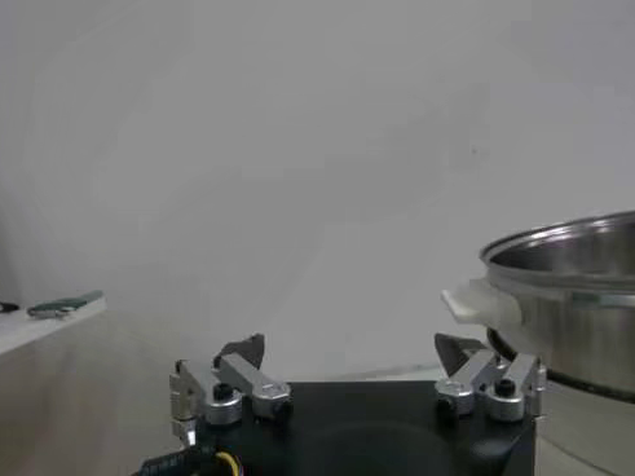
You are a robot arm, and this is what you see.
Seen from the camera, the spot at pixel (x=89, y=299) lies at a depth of 59 cm.
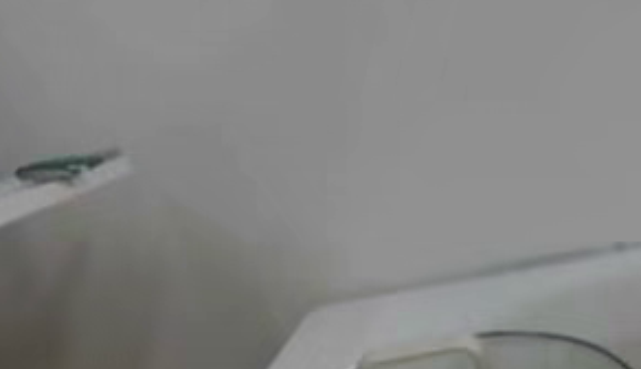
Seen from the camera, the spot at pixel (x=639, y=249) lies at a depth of 68 cm.
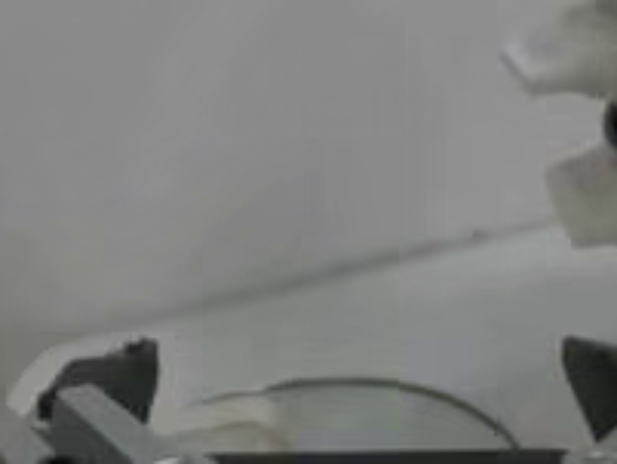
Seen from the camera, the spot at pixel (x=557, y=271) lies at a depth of 65 cm.
